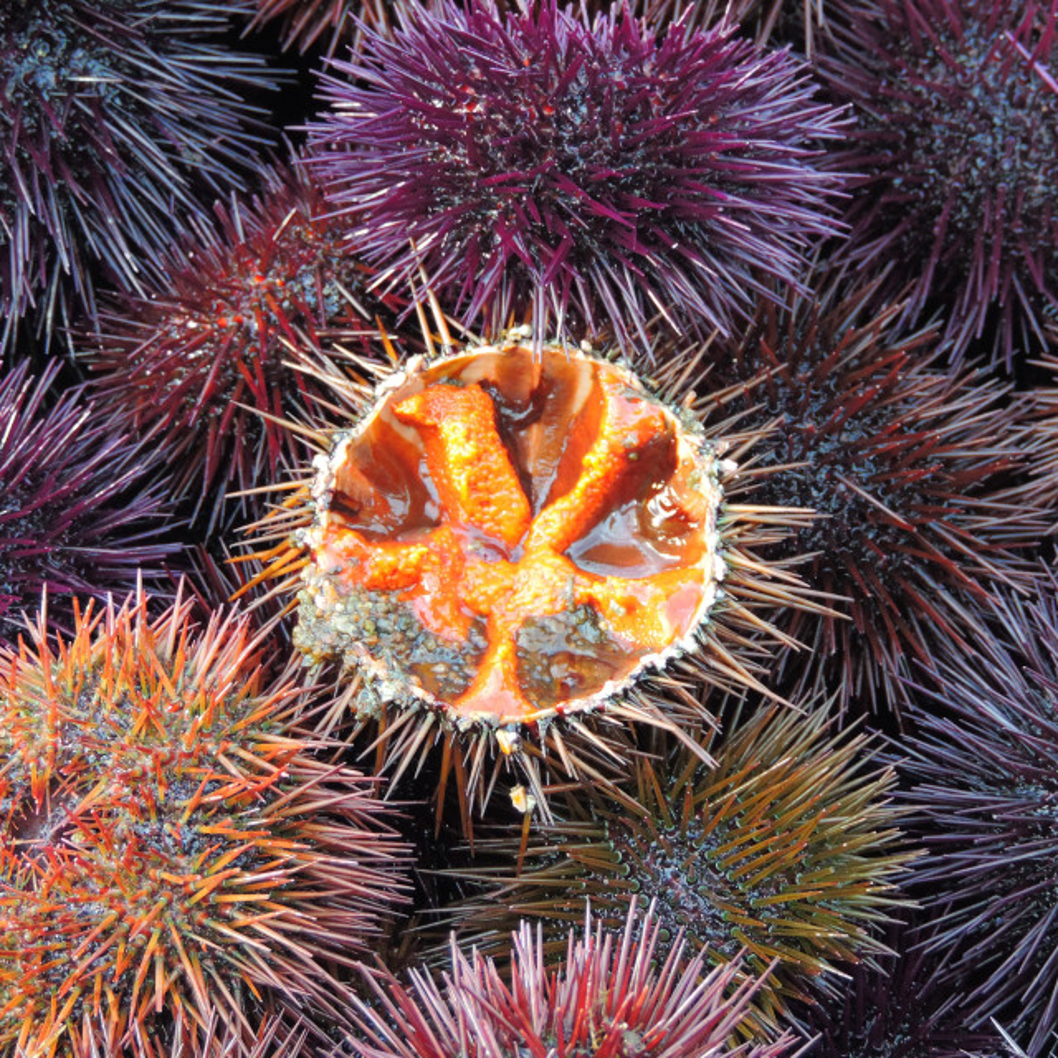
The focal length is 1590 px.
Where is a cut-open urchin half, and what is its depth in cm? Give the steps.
Location: (524, 562)
Edges: (257, 557), (787, 562)
Size in the image = sqrt((787 - 257)**2 + (562 - 557)**2) = 530 px
Physical size ~ 6.9 cm
Depth = focal length * physical size / size in the image = 1590 * 6.9 / 530 = 20.7 cm
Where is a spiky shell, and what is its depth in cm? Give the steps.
Location: (559, 718)
Edges: (262, 579), (807, 599)
Size in the image = sqrt((807 - 262)**2 + (599 - 579)**2) = 545 px
Physical size ~ 6.7 cm
Depth = focal length * physical size / size in the image = 1590 * 6.7 / 545 = 19.5 cm
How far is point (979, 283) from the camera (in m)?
0.218
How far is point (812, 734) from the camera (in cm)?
20.6
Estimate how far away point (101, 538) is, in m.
0.217
